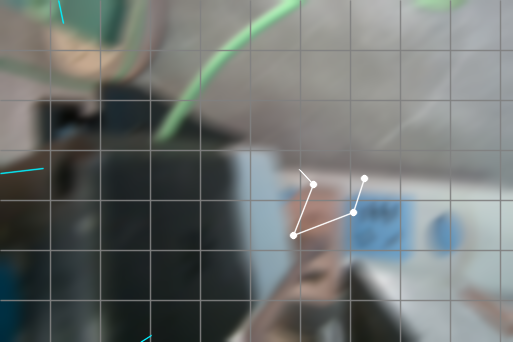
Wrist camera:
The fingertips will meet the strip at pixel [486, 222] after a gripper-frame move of 10.7 cm right, 0.0 cm up and 2.5 cm forward.
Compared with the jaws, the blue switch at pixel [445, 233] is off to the right.
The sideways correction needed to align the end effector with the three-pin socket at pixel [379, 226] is 5.6 cm right.
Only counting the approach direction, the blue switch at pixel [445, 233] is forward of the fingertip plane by 2.7 cm.
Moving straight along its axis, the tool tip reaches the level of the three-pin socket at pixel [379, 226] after 3.4 cm.
